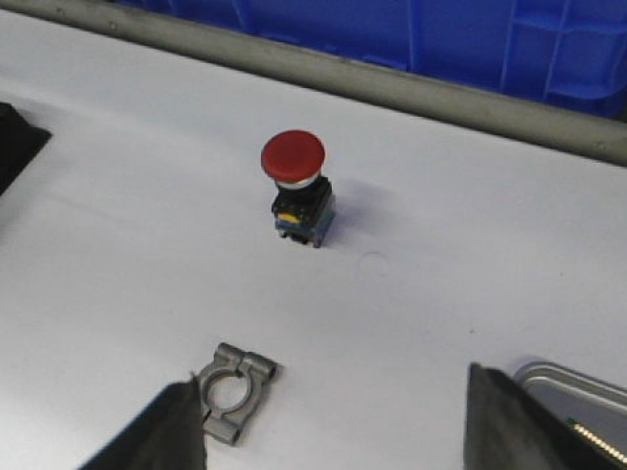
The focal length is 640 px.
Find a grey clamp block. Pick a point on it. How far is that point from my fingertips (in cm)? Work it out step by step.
Where the fingertips would meet: pixel (338, 423), depth ≈ 11.7 cm
Grey clamp block: pixel (224, 424), depth ≈ 35.9 cm
Forward = object depth - fingertip depth = 35.9 - 11.7 = 24.2 cm
Right of the fingertips ≈ -5.6 cm
Down from the fingertips ≈ 6.7 cm
Distance = sqrt(forward^2 + right^2 + down^2) = sqrt(24.2^2 + (-5.6)^2 + 6.7^2) = 25.7 cm
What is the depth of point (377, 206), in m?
0.44
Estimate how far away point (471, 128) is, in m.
0.47
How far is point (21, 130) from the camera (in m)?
0.49
